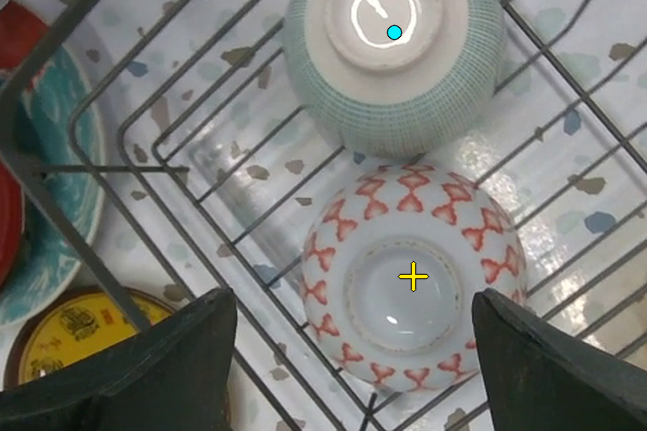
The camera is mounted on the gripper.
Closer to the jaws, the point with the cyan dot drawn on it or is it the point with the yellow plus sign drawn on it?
the point with the yellow plus sign drawn on it
